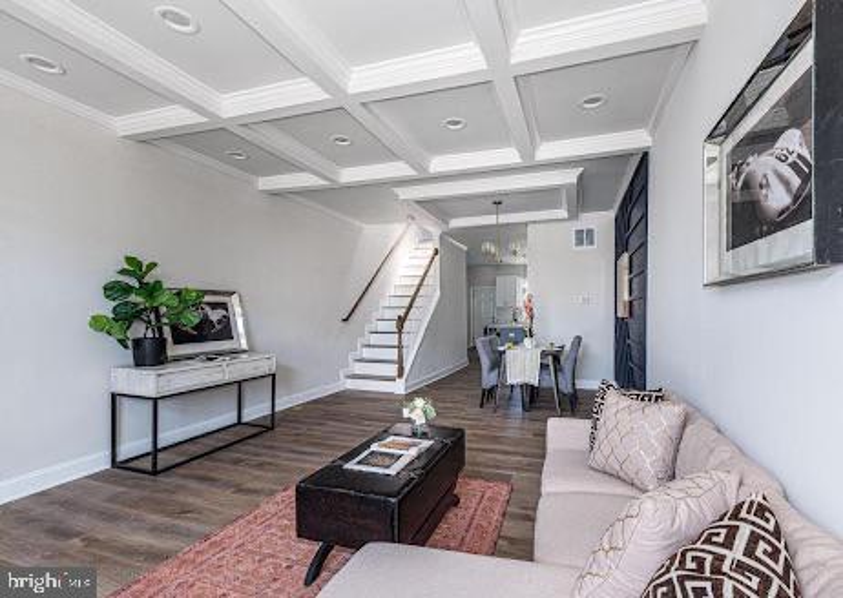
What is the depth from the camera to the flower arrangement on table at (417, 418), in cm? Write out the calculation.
Edge pixels: (419, 396), (419, 436)
Real span across the line of sight: about 24.2 cm
Apparent span = 436 - 396 = 40 px
Focal length: about 450 px
Depth = focal length * real span / apparent span = 450 * 24.2 / 40 = 272.2 cm
